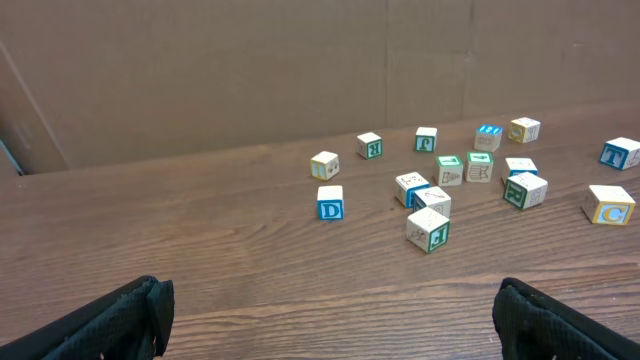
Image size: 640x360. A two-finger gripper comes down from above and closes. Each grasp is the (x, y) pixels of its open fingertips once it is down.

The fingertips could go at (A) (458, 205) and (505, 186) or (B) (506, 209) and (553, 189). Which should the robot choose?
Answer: B

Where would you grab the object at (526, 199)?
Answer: [[498, 185], [549, 206]]

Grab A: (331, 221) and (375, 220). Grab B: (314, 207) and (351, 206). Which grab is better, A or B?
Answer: B

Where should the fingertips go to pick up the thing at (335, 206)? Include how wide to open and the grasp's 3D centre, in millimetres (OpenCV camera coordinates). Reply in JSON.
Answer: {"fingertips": [[311, 209], [352, 208]], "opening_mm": 51, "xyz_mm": [14, 34, 399]}

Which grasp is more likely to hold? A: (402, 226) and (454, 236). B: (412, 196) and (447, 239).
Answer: A

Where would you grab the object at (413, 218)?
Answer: [[400, 221], [457, 229]]

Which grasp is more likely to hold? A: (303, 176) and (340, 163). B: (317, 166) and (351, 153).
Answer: A

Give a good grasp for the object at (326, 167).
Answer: [[304, 174], [346, 168]]

